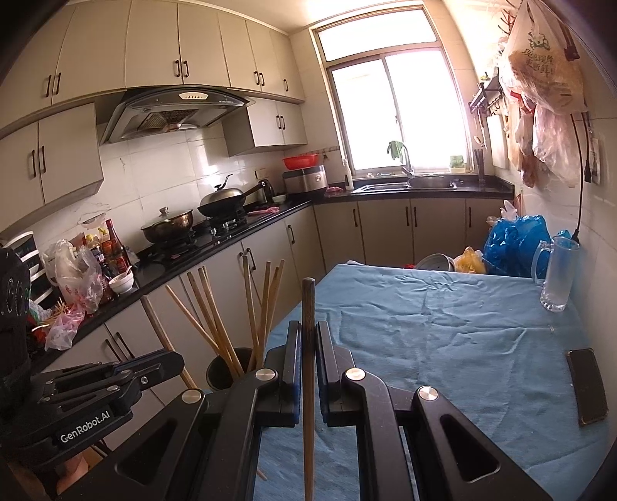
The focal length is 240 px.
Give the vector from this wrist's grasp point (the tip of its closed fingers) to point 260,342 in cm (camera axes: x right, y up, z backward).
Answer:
(-5.4, -5.6, -14.3)

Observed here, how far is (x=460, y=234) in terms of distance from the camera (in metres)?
1.25

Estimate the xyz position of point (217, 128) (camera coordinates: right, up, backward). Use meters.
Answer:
(-0.692, 1.095, -1.561)

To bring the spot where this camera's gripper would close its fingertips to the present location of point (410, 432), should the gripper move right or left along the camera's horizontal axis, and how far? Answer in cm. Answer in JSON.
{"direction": "right", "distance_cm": 3.4}

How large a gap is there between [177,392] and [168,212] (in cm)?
92.6

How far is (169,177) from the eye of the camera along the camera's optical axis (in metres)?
1.30

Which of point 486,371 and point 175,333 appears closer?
point 486,371

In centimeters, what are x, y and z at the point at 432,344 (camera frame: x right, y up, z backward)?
(22.7, -13.9, -35.8)

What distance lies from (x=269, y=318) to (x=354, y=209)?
57.48 inches

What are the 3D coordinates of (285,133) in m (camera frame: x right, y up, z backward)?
(-0.165, 1.143, -1.809)

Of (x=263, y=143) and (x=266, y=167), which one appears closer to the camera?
(x=263, y=143)

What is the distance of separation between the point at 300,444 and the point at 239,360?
0.15 metres

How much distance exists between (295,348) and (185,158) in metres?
1.72

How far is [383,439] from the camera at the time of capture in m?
0.05

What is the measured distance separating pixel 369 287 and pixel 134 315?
84.2cm

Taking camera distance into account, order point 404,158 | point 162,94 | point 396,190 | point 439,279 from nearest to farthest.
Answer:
point 439,279 → point 162,94 → point 396,190 → point 404,158

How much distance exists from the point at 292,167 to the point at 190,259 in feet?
4.59

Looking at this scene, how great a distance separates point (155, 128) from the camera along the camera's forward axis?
1.09 m

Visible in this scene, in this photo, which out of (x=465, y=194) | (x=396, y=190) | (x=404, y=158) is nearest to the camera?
(x=465, y=194)

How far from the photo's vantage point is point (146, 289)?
0.77m

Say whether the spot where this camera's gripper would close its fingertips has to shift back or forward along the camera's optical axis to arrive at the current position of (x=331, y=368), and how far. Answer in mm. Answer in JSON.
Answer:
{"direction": "back", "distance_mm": 48}

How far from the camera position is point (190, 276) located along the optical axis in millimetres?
276

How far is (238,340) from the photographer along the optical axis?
1.21m

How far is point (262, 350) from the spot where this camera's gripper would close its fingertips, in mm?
160

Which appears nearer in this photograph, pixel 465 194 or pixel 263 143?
pixel 465 194

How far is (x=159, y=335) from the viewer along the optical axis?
146 millimetres

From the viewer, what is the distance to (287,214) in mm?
1505
